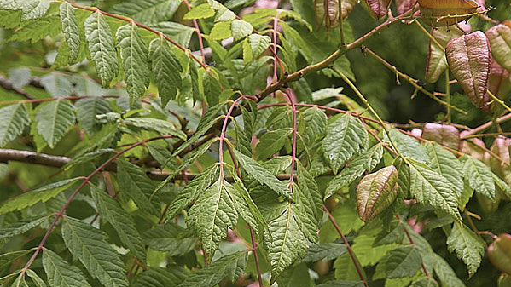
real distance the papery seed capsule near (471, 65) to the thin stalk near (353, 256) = 18cm
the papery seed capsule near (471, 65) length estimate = 4cm
